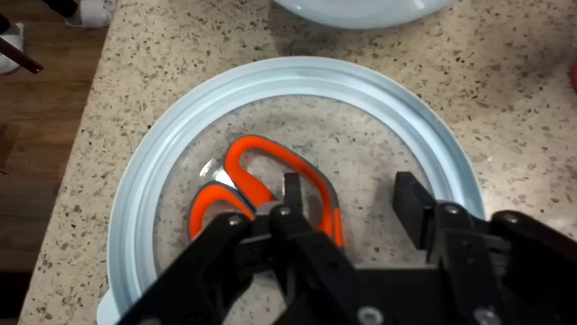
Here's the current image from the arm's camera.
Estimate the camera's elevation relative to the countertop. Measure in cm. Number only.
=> 17.7
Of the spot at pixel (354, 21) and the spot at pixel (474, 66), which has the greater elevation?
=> spot at pixel (354, 21)
